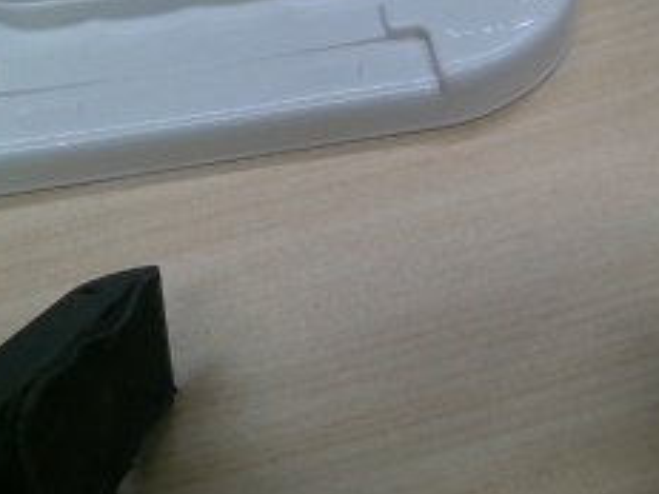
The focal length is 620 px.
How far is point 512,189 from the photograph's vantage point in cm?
11.9

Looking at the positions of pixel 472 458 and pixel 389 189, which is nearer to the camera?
pixel 472 458

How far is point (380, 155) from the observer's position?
0.125 meters

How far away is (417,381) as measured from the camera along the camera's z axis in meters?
0.102

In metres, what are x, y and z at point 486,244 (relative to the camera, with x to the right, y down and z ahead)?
(0.029, -0.001, 0.113)

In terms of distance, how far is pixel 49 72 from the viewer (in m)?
0.129

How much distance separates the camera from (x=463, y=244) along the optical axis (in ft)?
0.374

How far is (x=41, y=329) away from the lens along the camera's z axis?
7.5 centimetres

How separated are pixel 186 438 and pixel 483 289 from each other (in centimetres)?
5.6

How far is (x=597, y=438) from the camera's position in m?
0.095

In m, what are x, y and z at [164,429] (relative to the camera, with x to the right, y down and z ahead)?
(-0.027, 0.030, 0.103)

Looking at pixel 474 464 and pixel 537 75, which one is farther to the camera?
pixel 537 75

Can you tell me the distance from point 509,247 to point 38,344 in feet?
0.257

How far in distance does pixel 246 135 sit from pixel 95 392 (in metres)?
0.063

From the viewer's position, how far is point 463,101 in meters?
0.122

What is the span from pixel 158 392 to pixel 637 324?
3.14 inches
